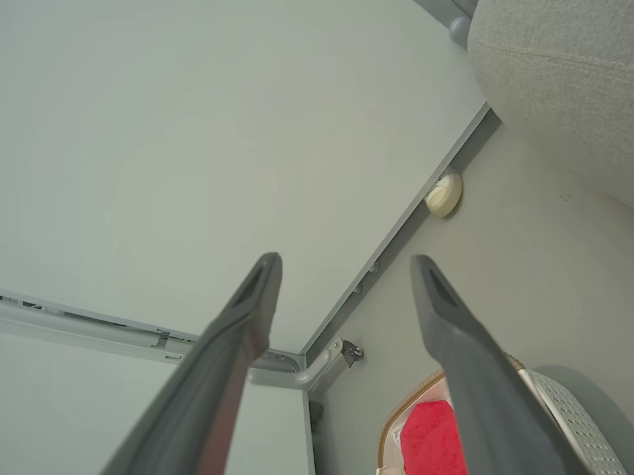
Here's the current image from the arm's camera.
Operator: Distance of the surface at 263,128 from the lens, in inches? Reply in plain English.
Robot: In this image, the depth of the surface at 263,128 is roughly 25.1 in.
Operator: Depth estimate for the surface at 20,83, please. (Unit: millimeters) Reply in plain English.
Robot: From where the picture was taken, the surface at 20,83 is about 542 mm away.
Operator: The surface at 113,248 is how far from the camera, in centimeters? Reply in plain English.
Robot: From where the picture was taken, the surface at 113,248 is about 74.9 cm away.
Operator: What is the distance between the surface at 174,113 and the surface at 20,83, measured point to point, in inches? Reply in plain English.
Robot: The distance of the surface at 174,113 from the surface at 20,83 is about 9.6 in.
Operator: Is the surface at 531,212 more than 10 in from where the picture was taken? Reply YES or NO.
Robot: YES
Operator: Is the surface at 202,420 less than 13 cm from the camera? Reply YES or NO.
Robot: YES
